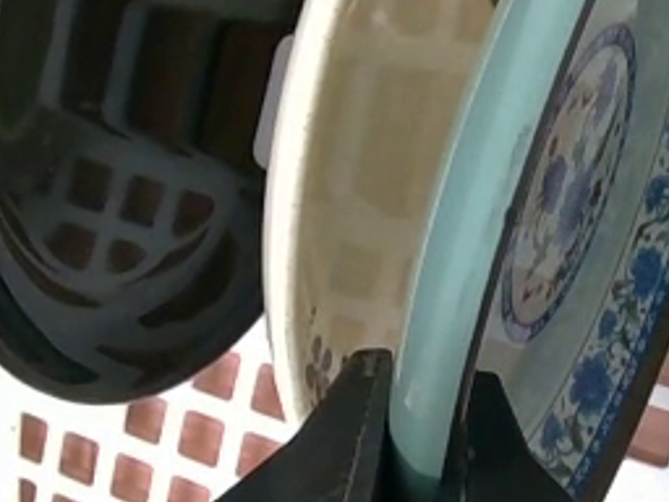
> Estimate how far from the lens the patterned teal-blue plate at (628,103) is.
approximately 7.1in
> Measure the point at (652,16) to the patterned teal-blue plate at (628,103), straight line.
approximately 0.6in
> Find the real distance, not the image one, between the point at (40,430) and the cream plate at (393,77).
approximately 9.1in
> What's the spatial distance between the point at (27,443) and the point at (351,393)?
approximately 10.3in
